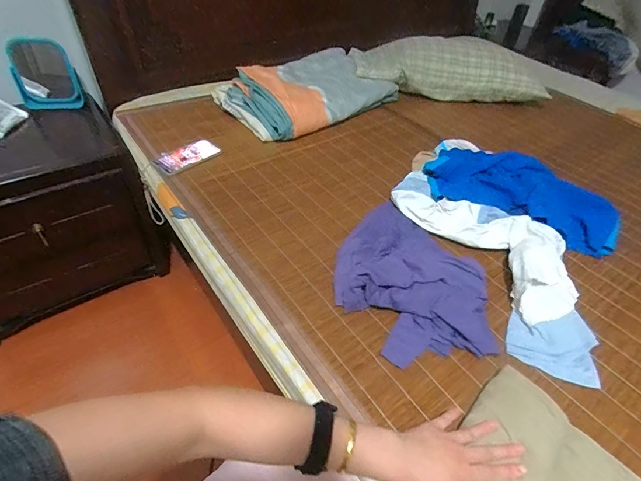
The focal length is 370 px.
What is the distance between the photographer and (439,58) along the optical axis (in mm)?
1255

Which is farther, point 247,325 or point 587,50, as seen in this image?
point 587,50

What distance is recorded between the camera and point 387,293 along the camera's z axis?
0.644 m

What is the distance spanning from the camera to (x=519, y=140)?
1.161 m

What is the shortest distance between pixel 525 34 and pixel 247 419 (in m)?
2.652

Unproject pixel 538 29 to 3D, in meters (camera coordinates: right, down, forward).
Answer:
(1.278, -1.237, 2.188)

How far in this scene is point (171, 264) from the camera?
3.989 feet

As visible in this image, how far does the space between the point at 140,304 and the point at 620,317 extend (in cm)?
122.5

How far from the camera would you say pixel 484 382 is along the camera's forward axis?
1.851ft

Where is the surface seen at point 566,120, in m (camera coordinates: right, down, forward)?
(0.809, -0.394, 1.227)

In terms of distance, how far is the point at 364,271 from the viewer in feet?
2.066

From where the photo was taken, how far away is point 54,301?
105.2 centimetres

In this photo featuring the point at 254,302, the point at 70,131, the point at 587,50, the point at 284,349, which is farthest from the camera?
the point at 587,50

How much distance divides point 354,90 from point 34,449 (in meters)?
1.158

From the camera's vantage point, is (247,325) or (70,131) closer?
(247,325)

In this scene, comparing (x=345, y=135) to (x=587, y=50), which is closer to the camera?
(x=345, y=135)

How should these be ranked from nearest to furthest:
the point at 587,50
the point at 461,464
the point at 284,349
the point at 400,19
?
the point at 461,464 → the point at 284,349 → the point at 400,19 → the point at 587,50

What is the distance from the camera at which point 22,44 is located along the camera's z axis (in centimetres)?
93.6

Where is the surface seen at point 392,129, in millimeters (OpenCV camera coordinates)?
(215, -335, 1123)

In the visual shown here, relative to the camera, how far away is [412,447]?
16.33 inches

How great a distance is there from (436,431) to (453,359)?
0.153 meters

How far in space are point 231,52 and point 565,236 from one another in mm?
1258

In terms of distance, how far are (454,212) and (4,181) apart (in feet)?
3.189
